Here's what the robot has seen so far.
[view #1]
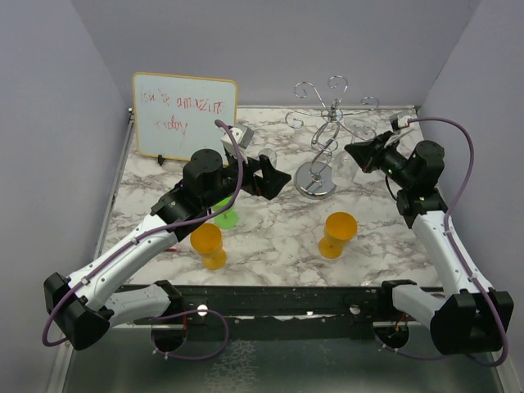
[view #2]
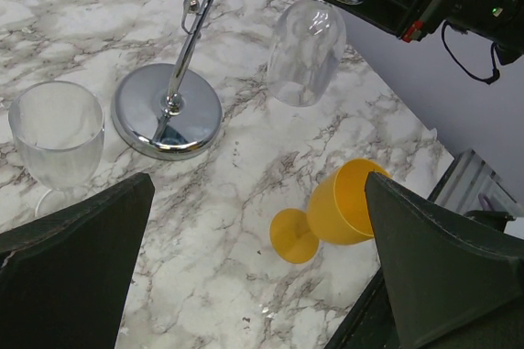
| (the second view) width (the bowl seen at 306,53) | 0.065 m |
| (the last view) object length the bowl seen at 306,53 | 0.103 m |
